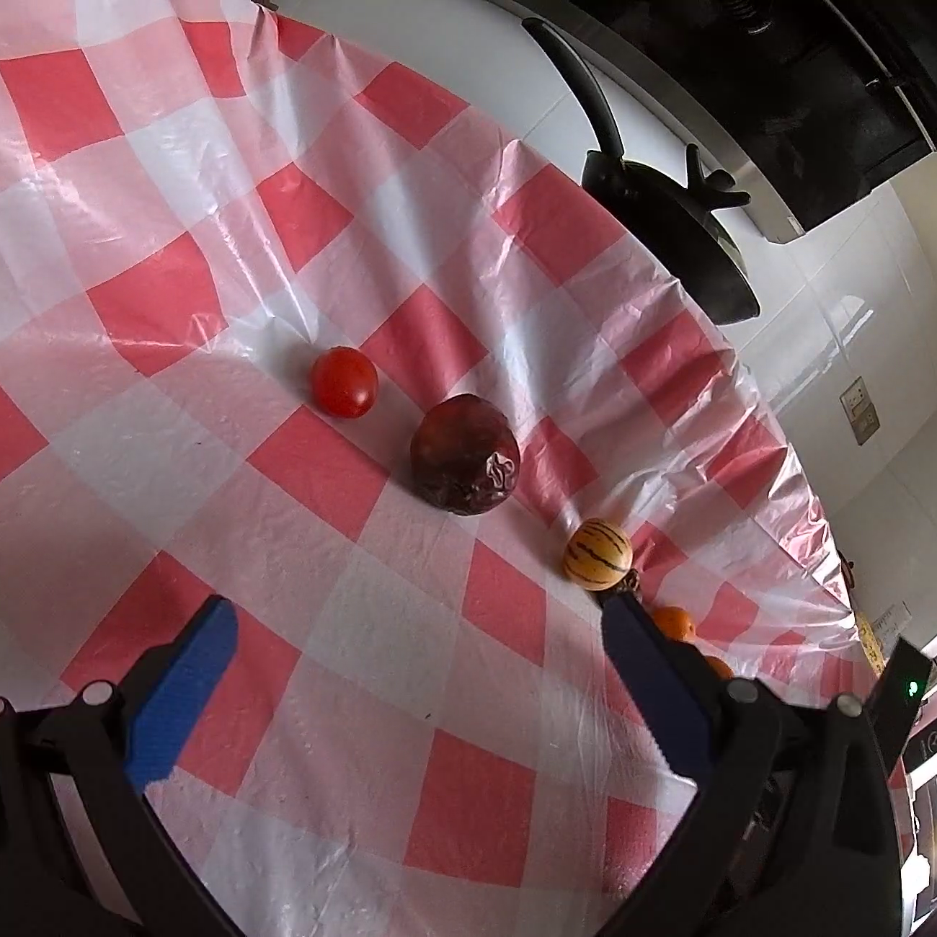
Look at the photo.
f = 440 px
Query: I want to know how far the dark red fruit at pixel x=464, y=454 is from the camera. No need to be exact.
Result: Close to 8in.
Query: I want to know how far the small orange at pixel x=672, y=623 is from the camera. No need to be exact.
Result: Close to 11in.
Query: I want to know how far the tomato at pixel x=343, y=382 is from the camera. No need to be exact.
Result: Close to 8in.
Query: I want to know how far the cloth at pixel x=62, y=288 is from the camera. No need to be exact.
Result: Close to 5in.
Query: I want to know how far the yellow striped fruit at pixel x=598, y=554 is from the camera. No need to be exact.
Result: Close to 10in.
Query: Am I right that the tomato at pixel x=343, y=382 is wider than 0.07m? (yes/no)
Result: no
